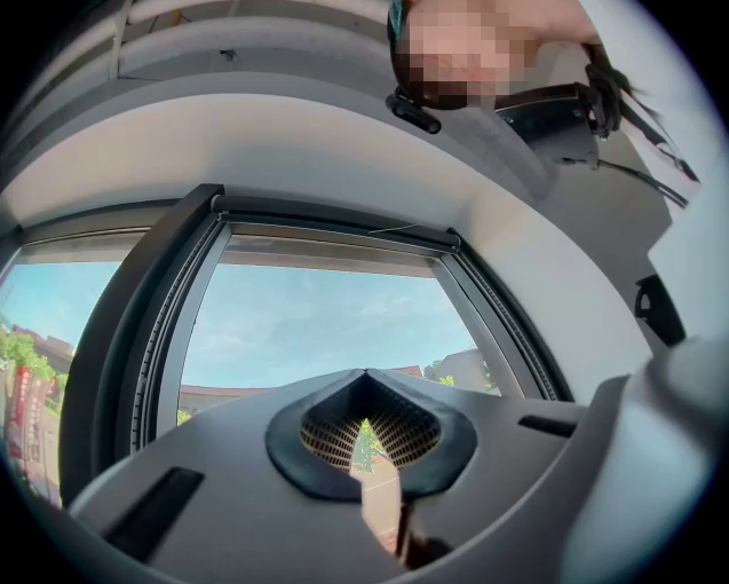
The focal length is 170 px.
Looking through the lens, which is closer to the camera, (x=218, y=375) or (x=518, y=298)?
(x=218, y=375)

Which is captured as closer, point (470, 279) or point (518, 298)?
point (518, 298)

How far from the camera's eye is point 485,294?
1.685 feet

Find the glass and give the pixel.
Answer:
(318, 320)

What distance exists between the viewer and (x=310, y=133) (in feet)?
1.084

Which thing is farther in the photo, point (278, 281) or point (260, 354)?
point (278, 281)

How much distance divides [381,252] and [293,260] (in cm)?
32.1

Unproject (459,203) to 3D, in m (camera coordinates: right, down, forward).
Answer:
(0.377, -0.351, 0.592)

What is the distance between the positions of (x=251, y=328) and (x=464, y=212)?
2.759ft

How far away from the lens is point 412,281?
2.169 feet

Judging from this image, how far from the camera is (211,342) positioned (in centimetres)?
28.0

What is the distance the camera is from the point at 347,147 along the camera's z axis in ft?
1.244

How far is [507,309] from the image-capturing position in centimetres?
45.4

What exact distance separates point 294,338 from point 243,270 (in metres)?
0.225

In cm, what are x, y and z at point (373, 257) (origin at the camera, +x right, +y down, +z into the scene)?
(3.3, -12.7, 62.1)

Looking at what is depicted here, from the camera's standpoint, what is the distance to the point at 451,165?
1.521 ft

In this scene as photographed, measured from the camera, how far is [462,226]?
2.147 feet

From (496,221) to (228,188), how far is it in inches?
34.86
